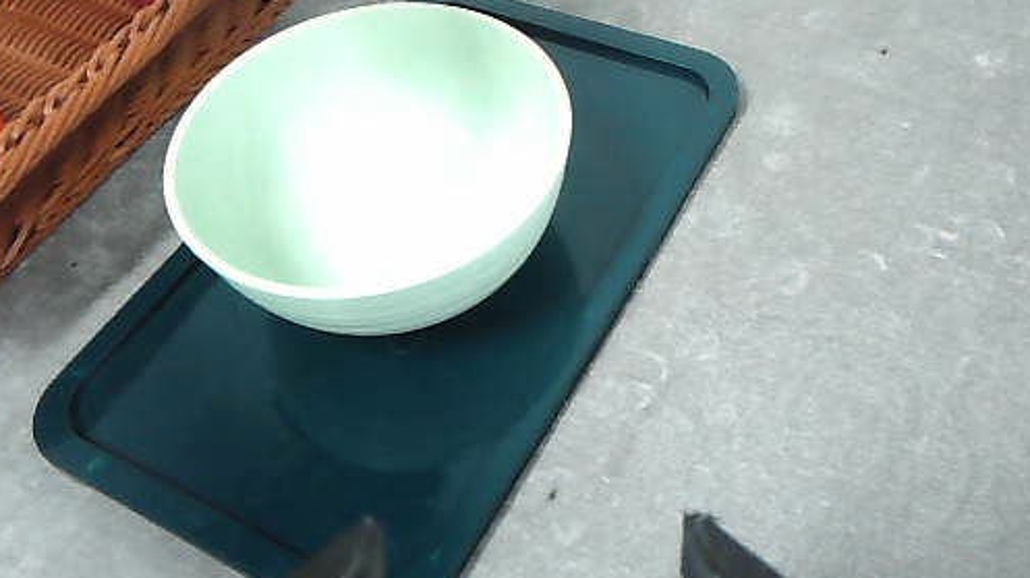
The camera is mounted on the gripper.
| the green bowl range from camera (centimetres) | 35.5 |
| the wicker basket range from camera (centimetres) | 44.7 |
| the dark tray range from camera (centimetres) | 30.7 |
| width of the green bowl (centimetres) | 12.9 |
